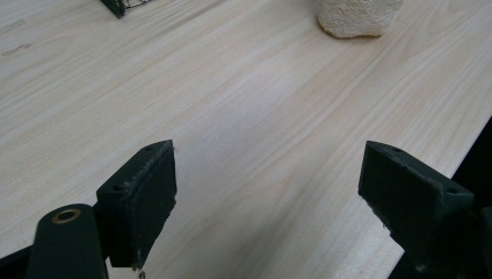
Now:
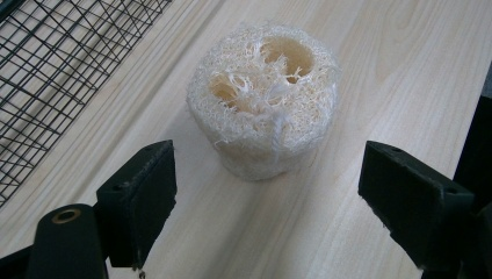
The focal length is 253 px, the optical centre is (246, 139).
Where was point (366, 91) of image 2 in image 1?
[439, 14]
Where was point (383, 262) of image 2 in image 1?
[443, 119]
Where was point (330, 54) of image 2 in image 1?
out of view
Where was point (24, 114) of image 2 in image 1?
out of view
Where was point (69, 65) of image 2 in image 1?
out of view
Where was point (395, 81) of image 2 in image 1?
[466, 14]
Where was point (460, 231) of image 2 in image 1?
on the gripper
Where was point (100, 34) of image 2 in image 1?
out of view
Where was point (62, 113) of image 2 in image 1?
out of view
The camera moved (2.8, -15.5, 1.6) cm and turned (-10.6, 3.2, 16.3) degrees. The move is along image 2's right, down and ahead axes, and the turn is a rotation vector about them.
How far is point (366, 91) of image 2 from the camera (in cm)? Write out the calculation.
In image 1: (439, 14)
Lens distortion: small
Corrected for the turn = (439, 14) rotated by (10.6, -3.2, -16.3) degrees = (389, -99)
Shift in y = -99 - 91 = -190 px
Pixels from centre = -99 - 139 = -238 px
Depth = (focal length × move down - pixels from centre × move ahead) / shift = (253 × (-15.5) - (-238) × 1.6) / (-190) = (-3921.5 - (-380.8)) / (-190) = -3540.7 / (-190) = 18.6 cm
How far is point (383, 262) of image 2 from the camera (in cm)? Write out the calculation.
In image 1: (443, 119)
Lens distortion: small
Corrected for the turn = (443, 119) rotated by (10.6, -3.2, -16.3) degrees = (411, 19)
Shift in y = 19 - 262 = -243 px
Pixels from centre = 19 - 139 = -120 px
Depth = (focal length × move down - pixels from centre × move ahead) / shift = (253 × (-15.5) - (-120) × 1.6) / (-243) = (-3921.5 - (-192)) / (-243) = -3729.5 / (-243) = 15.3 cm
